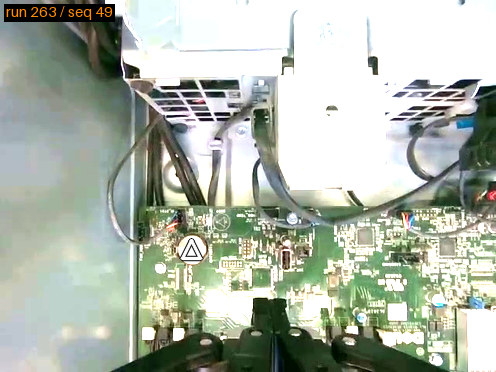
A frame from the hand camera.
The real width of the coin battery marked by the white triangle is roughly 0.020 m.
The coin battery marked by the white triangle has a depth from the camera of 0.214 m.
